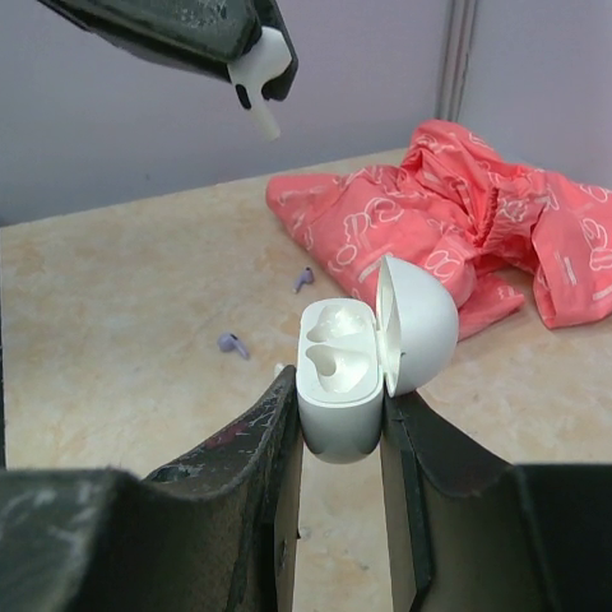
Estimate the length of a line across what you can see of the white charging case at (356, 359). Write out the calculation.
Actual span ≈ 4.7 cm
Edges: (301, 424), (430, 274)
Span in the image = √((430 - 301)² + (424 - 274)²) = 198 px
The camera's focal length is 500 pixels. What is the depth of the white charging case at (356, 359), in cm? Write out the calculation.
Distance from the camera = focal length × actual span / span in the image = 500 × 4.7 / 198 = 11.9 cm
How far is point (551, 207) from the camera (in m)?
0.489
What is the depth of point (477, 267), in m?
0.525
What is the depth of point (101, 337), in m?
0.453
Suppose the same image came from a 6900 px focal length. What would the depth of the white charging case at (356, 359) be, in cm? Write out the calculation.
Distance from the camera = focal length × actual span / span in the image = 6900 × 4.7 / 198 = 163.8 cm
